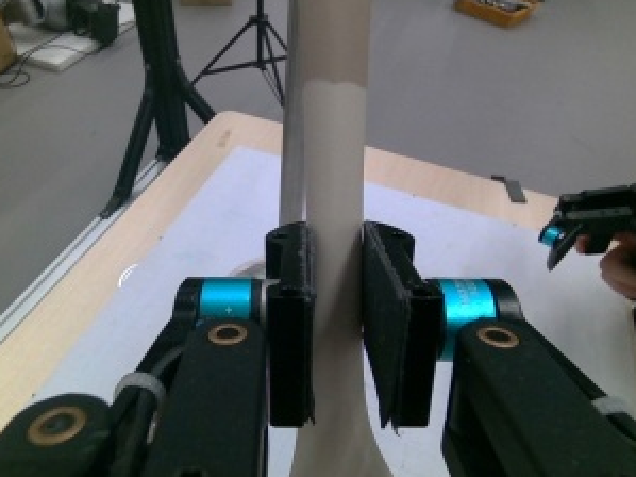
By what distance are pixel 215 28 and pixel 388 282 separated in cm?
253.1

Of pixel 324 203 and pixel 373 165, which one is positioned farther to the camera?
pixel 373 165

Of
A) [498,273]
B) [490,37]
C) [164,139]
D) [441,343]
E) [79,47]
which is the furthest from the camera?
[490,37]

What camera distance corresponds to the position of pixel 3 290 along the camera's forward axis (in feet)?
3.845

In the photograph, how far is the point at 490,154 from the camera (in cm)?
176.5

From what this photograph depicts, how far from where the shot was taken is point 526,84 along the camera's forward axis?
7.070ft

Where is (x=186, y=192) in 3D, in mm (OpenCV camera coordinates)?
(-173, -60, 596)

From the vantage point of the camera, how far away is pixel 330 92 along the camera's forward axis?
0.095 metres

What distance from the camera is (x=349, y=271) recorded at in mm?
107

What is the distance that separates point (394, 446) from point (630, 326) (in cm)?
29.7

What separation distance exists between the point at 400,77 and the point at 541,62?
2.491ft

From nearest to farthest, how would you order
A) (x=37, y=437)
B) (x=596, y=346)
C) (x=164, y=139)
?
1. (x=37, y=437)
2. (x=596, y=346)
3. (x=164, y=139)

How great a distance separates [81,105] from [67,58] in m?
0.345

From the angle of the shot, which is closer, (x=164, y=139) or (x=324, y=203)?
(x=324, y=203)

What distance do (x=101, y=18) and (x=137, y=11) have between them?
0.974m

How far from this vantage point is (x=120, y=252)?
0.519m

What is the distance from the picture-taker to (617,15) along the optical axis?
2.808m

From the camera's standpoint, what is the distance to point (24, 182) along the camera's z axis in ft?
4.792

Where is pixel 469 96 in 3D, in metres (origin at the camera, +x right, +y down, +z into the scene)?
(0.651, -0.613, 2.038)

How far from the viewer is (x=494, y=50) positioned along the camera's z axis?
2370mm

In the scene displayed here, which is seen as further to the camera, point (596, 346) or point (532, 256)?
point (532, 256)

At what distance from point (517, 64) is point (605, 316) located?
210.8 centimetres

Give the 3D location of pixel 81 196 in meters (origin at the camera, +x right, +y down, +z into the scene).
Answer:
(-0.755, -0.133, 1.432)
